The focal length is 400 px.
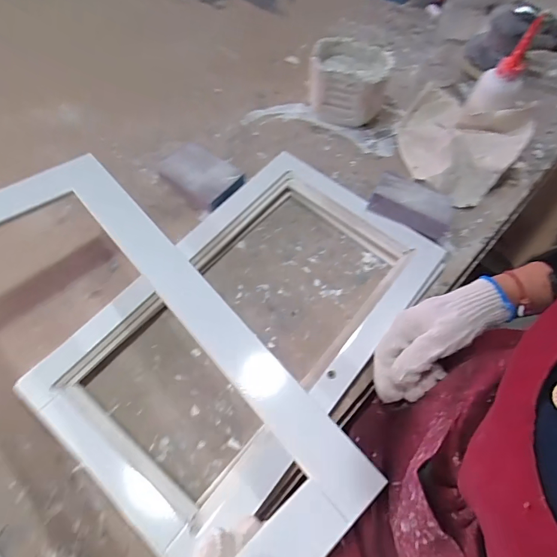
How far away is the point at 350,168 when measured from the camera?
57.5cm

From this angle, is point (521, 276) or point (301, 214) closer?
point (521, 276)

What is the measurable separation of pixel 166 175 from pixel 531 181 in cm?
51.8

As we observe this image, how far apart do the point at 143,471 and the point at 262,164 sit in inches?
16.14

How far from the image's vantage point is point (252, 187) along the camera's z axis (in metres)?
0.523

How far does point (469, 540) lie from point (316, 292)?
27.4cm

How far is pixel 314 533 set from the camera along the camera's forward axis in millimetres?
268

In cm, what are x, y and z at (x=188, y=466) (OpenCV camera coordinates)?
(-8.7, 18.3, 39.0)

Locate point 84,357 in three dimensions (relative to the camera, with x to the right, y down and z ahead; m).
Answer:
(-0.201, 0.082, 0.416)

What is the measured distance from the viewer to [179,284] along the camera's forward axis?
0.360 meters

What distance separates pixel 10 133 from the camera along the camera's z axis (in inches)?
21.57

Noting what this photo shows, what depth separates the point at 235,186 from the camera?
0.523 metres

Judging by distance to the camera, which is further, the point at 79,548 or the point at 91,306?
the point at 91,306

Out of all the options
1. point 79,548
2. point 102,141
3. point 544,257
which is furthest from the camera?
point 102,141

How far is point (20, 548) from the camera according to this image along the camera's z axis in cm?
35.4

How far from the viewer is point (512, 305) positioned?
38.4 centimetres

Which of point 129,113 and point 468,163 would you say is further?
point 129,113

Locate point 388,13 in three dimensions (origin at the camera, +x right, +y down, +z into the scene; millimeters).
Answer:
(209, -504, 763)

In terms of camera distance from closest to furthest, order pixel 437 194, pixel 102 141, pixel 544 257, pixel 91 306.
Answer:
1. pixel 544 257
2. pixel 91 306
3. pixel 437 194
4. pixel 102 141

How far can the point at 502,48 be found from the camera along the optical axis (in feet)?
2.165

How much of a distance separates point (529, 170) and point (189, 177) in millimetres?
488

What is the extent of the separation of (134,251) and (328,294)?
0.227 m

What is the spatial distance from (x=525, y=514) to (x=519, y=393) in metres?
0.066
